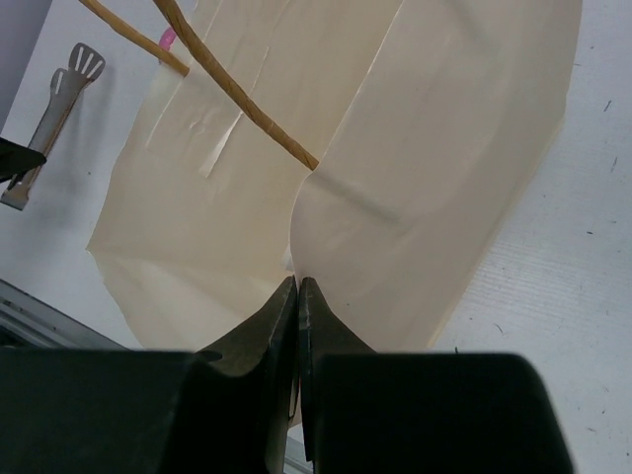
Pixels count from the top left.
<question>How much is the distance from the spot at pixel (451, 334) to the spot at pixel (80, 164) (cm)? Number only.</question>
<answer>59</answer>
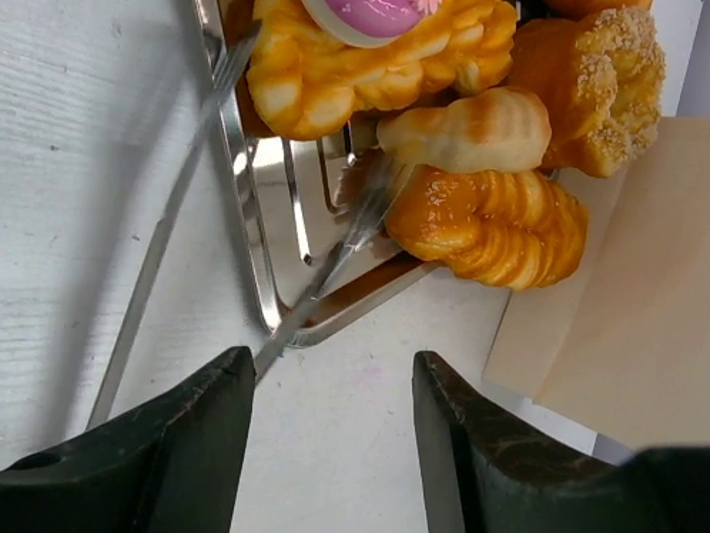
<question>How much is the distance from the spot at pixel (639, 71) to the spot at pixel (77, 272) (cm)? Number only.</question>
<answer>40</answer>
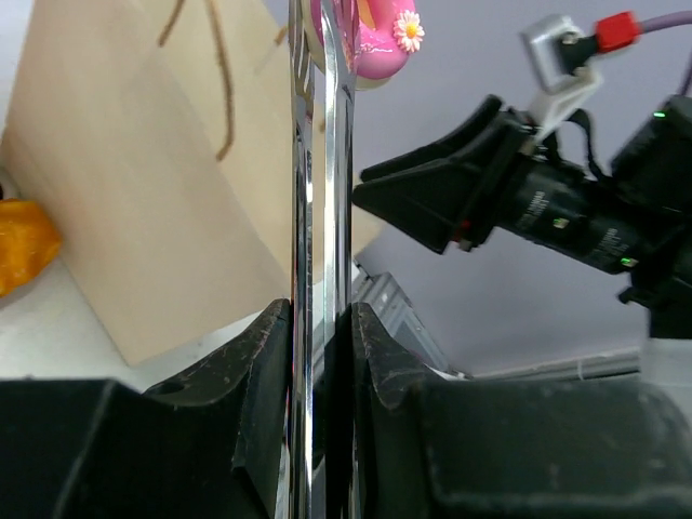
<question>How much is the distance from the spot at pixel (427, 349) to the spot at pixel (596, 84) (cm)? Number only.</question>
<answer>66</answer>
